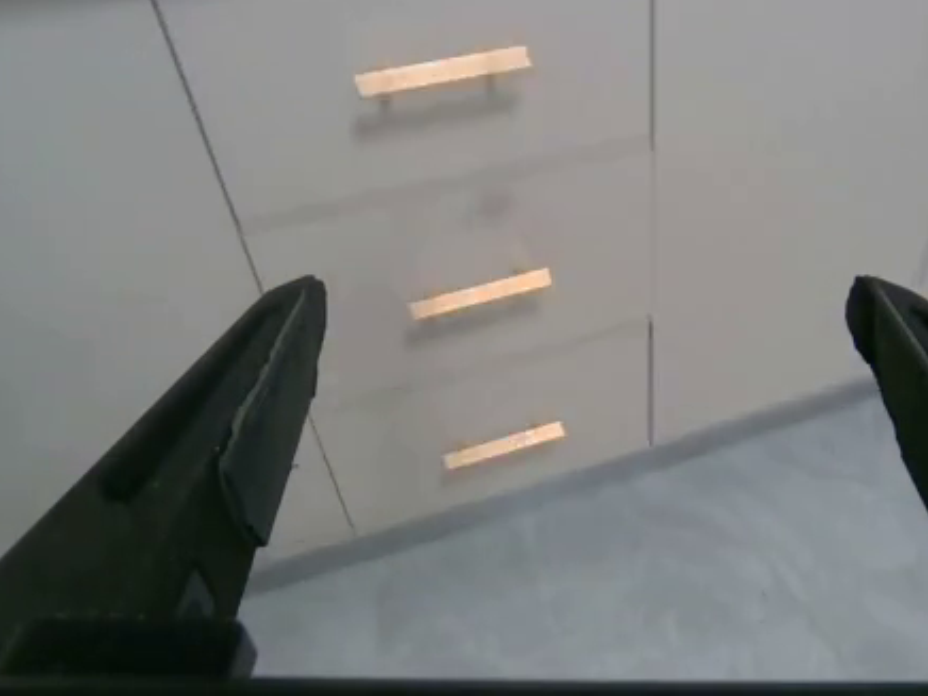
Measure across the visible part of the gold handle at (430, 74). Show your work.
Actual span ≈ 16.3 cm
Endpoints: (357, 87), (529, 57)
Span in the image = √((529 − 357)² + (87 − 57)²) = 175 px
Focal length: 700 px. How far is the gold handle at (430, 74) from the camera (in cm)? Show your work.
Distance from the camera = focal length × actual span ÷ span in the image = 700 × 16.3 ÷ 175 = 65.2 cm
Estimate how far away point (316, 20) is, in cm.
58.3
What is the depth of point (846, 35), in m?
0.780
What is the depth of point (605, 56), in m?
0.696
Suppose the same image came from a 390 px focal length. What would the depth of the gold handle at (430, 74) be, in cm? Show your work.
Distance from the camera = focal length × actual span ÷ span in the image = 390 × 16.3 ÷ 175 = 36.3 cm
